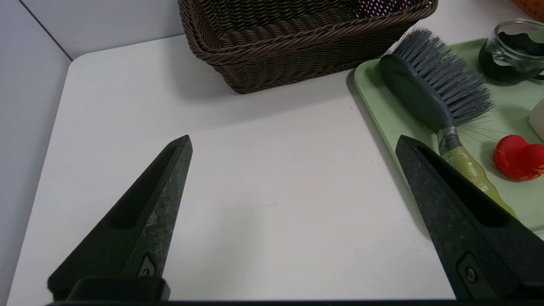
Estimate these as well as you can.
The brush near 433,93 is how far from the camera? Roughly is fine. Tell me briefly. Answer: Depth: 308 millimeters.
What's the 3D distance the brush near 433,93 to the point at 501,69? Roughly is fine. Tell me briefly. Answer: Approximately 124 millimeters.
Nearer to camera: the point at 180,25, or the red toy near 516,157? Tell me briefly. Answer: It looks like the red toy near 516,157 is nearer.
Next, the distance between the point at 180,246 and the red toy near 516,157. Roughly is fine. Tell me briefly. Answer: About 366 millimeters apart.
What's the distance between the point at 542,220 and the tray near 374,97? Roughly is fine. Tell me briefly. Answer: Around 216 millimeters.
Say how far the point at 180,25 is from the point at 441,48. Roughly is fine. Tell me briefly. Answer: About 396 millimeters apart.
